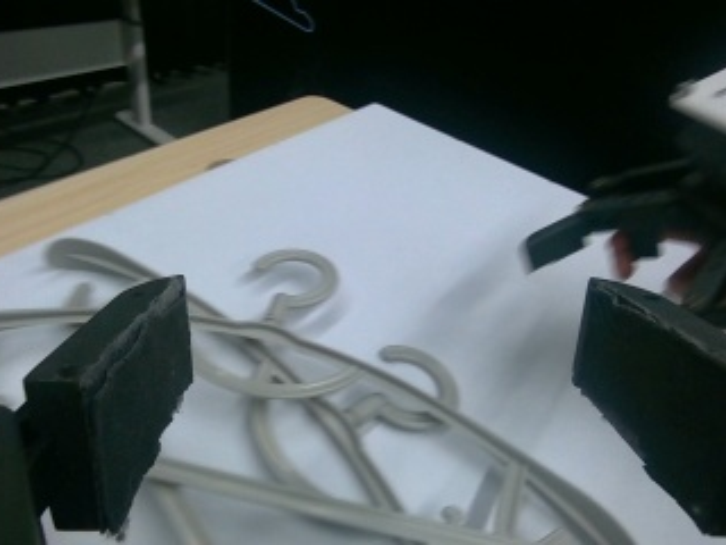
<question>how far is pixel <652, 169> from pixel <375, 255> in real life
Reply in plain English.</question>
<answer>Measured in 3D, the distance from pixel <375, 255> to pixel <652, 169> is 0.208 m.</answer>
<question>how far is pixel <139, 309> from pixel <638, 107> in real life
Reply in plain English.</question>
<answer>Measured in 3D, the distance from pixel <638, 107> to pixel <139, 309> is 0.959 m.</answer>
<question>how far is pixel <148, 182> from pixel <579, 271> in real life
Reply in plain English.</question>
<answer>Measured in 3D, the distance from pixel <579, 271> to pixel <148, 182> is 0.420 m.</answer>
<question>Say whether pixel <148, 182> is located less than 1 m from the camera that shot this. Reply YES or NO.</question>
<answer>YES</answer>
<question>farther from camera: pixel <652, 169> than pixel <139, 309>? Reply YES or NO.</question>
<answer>YES</answer>
